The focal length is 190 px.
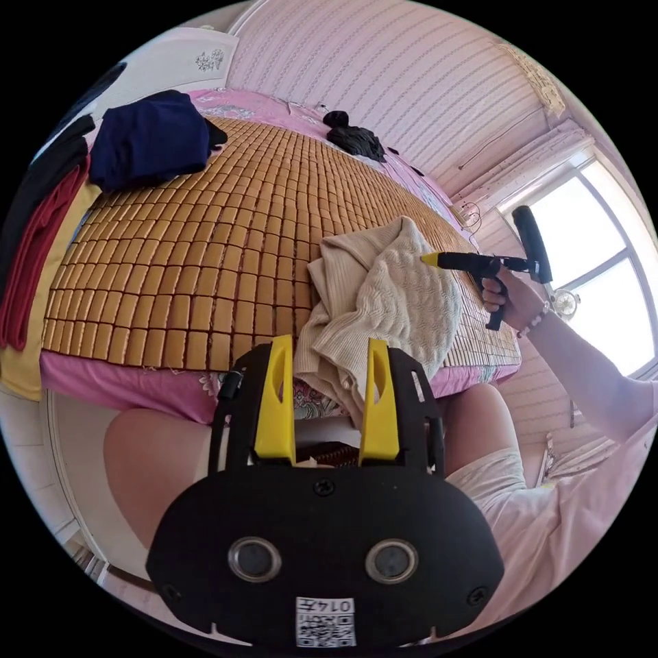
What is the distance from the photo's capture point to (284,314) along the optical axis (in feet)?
0.694

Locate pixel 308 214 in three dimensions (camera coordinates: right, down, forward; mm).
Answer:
(-39, -204, 284)

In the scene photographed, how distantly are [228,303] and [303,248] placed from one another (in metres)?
0.134

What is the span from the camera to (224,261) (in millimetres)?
192

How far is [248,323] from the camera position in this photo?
0.620 ft

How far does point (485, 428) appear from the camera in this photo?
304 mm

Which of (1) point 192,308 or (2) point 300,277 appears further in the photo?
(2) point 300,277

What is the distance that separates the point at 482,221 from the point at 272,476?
224.2 cm

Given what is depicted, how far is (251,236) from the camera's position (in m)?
0.220

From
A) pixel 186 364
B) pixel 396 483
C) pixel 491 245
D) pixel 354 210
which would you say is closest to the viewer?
pixel 396 483

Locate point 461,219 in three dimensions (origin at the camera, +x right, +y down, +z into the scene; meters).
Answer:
(0.938, -0.844, 1.054)

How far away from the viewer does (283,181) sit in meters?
0.294

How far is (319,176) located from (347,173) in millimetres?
162

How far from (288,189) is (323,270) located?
211 millimetres

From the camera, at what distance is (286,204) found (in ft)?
0.900

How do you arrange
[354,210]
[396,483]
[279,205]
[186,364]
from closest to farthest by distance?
[396,483] < [186,364] < [279,205] < [354,210]

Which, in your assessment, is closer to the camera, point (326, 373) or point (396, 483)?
point (396, 483)

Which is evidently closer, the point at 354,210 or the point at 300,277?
the point at 300,277

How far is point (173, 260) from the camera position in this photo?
16.4 cm

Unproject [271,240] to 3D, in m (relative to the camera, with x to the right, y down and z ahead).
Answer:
(-0.082, -0.128, 0.234)

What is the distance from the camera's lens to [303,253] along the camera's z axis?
25.3cm

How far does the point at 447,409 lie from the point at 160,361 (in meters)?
0.579

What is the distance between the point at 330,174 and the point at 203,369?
50.6 cm
